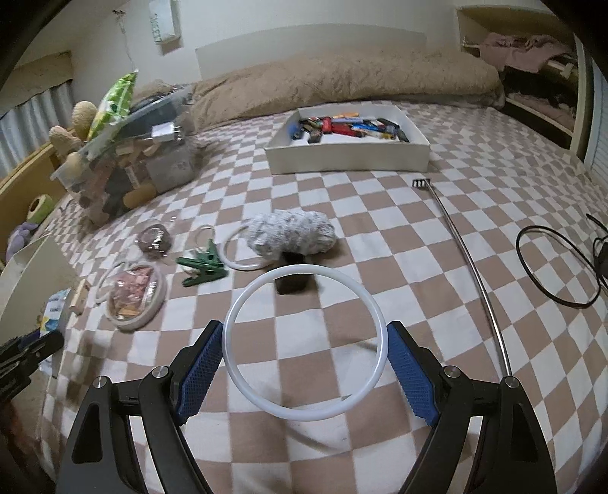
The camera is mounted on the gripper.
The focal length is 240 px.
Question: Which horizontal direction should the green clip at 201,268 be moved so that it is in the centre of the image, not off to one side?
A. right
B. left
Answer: A. right

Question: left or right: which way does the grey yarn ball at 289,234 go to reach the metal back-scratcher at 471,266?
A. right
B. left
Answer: A. right

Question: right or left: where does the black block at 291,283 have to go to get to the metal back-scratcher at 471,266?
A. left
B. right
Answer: B. right

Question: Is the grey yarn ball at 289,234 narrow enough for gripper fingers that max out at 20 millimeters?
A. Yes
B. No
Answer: B. No

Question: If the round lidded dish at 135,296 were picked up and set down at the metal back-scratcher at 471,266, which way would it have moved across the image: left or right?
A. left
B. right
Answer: B. right

